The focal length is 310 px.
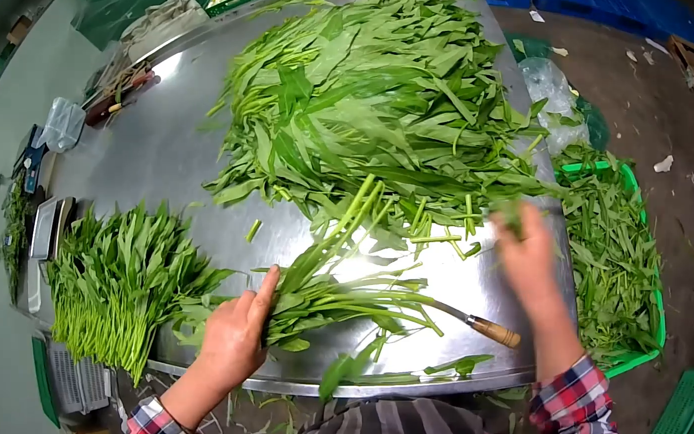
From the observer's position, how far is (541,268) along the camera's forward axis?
10.88 inches

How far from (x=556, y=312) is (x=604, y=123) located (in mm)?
1013

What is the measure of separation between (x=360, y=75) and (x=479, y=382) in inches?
20.30

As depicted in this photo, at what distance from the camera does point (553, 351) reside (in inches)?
10.30

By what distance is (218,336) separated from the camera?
0.947 feet

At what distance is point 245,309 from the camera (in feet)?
1.016

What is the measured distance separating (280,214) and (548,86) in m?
0.948

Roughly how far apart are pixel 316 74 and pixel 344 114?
0.099 metres

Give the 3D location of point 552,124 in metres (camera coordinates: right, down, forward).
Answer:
(0.641, -0.309, 0.785)

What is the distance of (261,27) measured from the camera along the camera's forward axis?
79.2 cm

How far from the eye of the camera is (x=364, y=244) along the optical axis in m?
0.507

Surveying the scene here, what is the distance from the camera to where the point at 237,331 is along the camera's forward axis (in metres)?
0.291

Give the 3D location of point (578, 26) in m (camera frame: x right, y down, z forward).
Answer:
(1.639, -1.475, 1.454)

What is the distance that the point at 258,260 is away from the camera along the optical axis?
563 mm

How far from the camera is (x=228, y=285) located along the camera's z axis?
57.9cm

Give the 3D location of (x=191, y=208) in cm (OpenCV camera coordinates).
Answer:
(-36.6, -2.5, 65.6)
